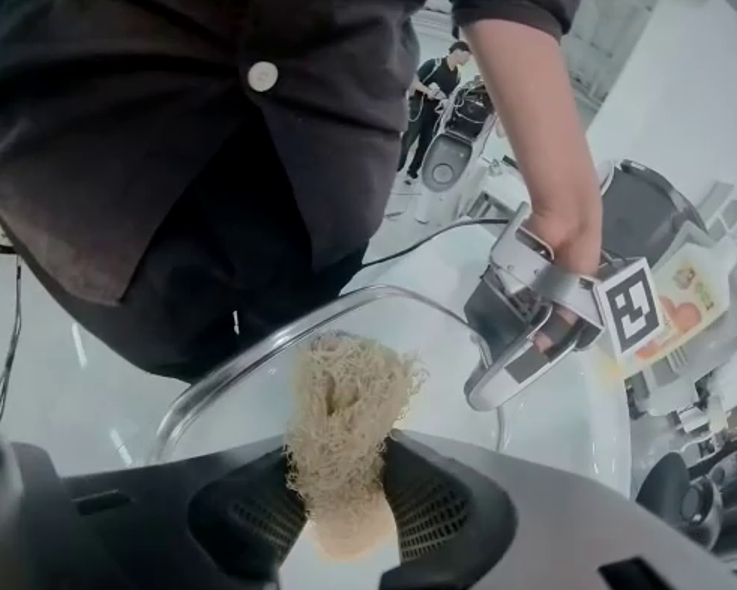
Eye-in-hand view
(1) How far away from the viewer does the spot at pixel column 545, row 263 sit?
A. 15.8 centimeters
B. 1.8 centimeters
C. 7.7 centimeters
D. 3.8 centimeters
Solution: A
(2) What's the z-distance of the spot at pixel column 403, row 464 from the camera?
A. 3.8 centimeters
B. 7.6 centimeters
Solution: B
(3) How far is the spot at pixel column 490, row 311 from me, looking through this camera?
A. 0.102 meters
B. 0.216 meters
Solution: B
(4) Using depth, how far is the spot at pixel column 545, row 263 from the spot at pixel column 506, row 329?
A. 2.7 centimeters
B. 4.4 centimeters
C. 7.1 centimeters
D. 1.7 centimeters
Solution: C
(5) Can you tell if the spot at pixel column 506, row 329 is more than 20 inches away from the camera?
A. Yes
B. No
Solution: B
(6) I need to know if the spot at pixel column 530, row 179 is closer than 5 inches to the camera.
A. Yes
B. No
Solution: B
